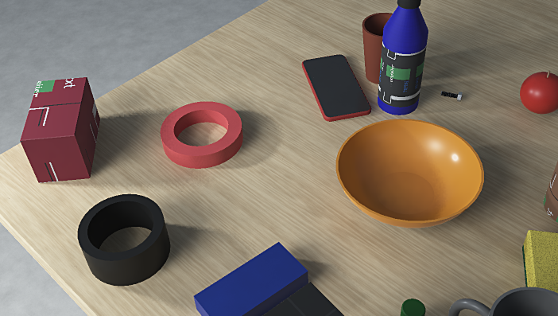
| range to the phone at (335, 87) (inches) | 37.7 |
| range to the point at (328, 11) (inches) | 44.3 |
| real distance the point at (328, 11) to the point at (354, 27) (inches) | 2.6 |
| depth reading for the point at (431, 176) (inches) | 32.5 |
| more distant: the point at (164, 249) or the point at (354, 27) | point at (354, 27) |
| the point at (67, 124) distance to camera (inches) | 32.1 |
